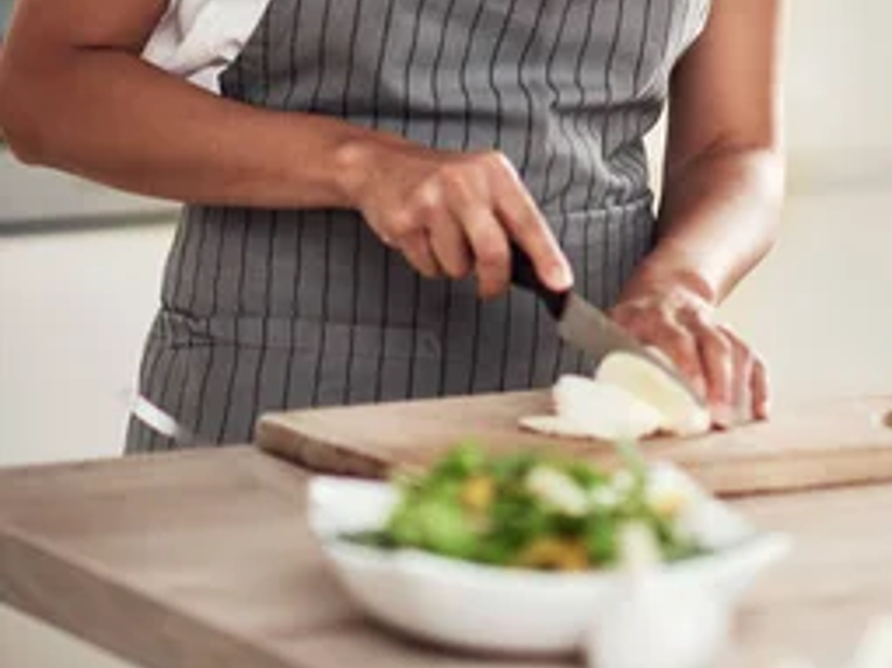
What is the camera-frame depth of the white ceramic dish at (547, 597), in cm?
210.7
